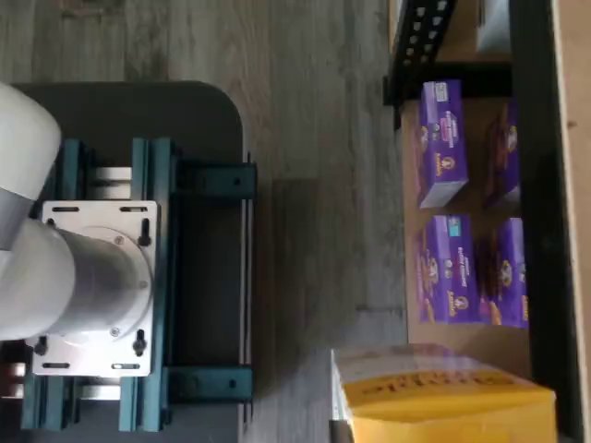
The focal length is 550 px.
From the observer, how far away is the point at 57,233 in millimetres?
456

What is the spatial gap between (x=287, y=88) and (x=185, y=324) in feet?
1.847

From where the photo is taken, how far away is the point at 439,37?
0.774 m

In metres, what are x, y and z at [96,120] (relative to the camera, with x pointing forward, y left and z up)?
(0.712, 0.263, 0.141)

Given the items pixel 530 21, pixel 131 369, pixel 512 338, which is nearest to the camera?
pixel 530 21

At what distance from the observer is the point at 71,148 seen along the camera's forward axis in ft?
2.158

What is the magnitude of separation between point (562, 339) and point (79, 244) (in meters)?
0.397

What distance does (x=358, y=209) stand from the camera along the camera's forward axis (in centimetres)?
101.7

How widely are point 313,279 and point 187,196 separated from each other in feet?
1.321

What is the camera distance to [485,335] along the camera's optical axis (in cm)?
89.1

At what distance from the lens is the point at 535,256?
316 millimetres

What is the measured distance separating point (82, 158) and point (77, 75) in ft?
1.667

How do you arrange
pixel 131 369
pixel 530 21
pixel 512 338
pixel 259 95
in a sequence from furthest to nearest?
pixel 259 95 > pixel 512 338 > pixel 131 369 > pixel 530 21

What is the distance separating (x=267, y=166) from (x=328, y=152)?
0.117 meters

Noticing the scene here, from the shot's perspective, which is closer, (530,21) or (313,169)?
(530,21)

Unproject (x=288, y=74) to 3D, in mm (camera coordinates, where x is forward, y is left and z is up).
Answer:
(1069, 28, 302)

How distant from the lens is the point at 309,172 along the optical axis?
1.034 meters

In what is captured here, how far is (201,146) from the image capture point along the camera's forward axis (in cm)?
70.1

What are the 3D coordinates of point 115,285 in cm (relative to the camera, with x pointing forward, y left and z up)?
(54.7, 18.3, -5.3)

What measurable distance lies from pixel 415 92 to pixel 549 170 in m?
0.681

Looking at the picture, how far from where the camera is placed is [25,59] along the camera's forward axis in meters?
1.105

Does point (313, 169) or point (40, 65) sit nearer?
point (313, 169)

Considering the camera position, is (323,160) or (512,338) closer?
(512,338)
